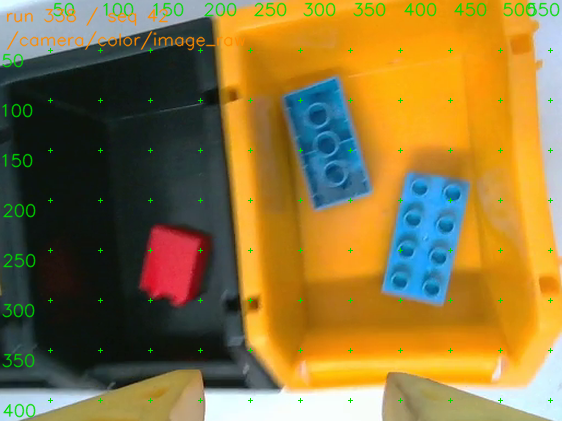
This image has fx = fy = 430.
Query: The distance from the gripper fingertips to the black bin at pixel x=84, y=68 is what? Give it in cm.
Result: 17.9
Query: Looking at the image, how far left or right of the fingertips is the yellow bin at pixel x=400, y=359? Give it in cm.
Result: 5.0 to the right
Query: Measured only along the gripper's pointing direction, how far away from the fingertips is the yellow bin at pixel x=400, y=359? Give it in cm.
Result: 8.4
